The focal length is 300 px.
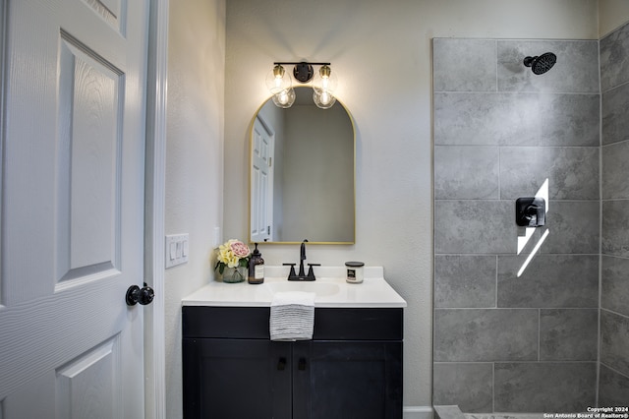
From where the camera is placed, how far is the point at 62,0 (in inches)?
27.8

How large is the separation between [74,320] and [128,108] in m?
0.62

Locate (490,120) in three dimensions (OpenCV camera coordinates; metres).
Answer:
(1.01, -0.51, 1.71)

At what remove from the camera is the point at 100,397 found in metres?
0.83

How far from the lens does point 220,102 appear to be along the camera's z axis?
1.72m

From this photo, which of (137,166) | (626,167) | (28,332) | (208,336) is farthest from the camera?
(626,167)

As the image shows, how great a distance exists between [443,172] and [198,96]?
136cm

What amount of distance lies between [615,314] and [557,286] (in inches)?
11.0

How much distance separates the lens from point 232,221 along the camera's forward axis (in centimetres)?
177

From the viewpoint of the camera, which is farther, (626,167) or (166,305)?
(626,167)

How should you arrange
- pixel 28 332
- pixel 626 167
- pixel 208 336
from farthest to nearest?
pixel 626 167, pixel 208 336, pixel 28 332

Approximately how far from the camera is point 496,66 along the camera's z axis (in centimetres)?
172

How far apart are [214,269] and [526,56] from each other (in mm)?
2144

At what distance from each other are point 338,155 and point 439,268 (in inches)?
34.1

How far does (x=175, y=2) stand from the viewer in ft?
3.87

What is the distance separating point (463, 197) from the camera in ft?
5.61

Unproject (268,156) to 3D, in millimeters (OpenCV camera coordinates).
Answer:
(-272, -313, 1779)

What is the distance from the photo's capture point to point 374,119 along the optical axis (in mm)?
1752

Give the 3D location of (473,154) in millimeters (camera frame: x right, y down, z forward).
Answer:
(907, -312, 1709)

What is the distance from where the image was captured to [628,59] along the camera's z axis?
1567mm

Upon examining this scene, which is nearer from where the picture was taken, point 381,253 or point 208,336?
point 208,336

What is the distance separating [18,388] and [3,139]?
19.7 inches
